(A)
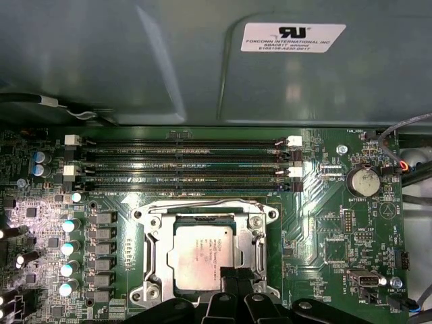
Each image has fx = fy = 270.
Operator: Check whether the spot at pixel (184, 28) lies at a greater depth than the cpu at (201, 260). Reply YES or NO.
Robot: NO.
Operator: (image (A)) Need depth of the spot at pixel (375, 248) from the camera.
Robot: Approximately 0.189 meters.
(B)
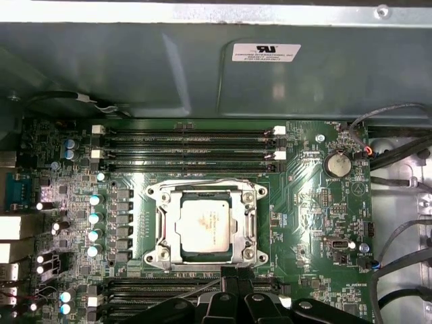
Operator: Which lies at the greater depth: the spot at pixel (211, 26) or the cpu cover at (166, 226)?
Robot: The more distant is the cpu cover at (166, 226).
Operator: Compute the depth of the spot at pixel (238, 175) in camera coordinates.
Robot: 0.228 meters from the camera.
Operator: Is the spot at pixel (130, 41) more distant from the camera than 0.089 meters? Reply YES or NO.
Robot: YES.
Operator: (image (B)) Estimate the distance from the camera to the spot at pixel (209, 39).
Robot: About 0.113 meters.
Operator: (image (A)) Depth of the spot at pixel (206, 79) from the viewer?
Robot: About 0.118 meters from the camera.
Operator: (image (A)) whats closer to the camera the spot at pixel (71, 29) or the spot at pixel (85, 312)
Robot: Looks like the spot at pixel (71, 29).
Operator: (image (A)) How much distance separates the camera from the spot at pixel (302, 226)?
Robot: Estimated at 0.189 meters.
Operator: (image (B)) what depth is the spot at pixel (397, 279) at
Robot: 0.238 meters from the camera.
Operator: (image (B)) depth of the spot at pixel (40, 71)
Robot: I'd say 0.151 meters.
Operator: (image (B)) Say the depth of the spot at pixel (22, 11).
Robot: It's about 0.102 meters away.
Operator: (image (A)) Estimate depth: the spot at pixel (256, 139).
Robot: It's roughly 0.191 meters from the lens.
